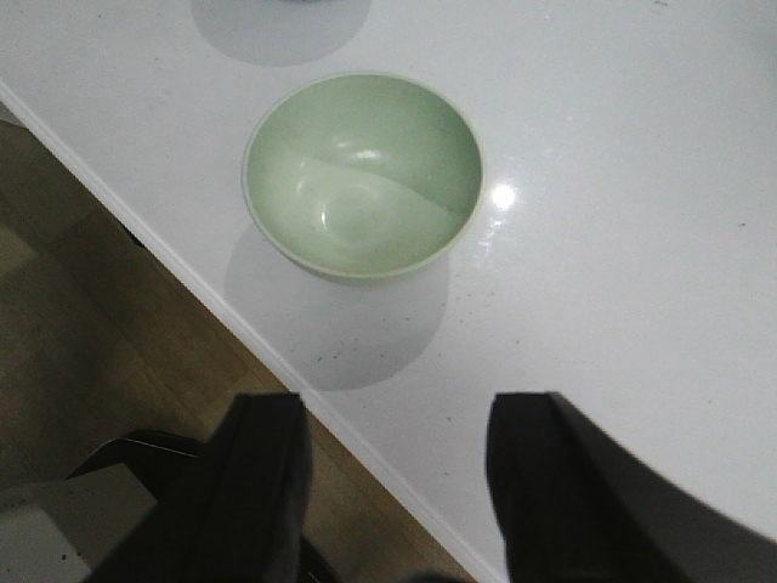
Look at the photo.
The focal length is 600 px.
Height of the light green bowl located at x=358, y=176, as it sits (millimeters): 61
